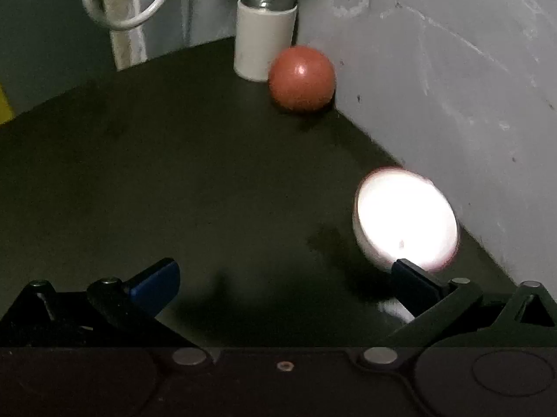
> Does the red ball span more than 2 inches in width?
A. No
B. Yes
B.
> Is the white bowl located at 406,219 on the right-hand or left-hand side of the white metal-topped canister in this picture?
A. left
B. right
B.
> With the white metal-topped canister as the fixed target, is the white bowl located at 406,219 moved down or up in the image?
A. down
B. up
B.
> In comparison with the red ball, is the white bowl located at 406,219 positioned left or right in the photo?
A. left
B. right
B.
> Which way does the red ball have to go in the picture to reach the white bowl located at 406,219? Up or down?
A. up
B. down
B.
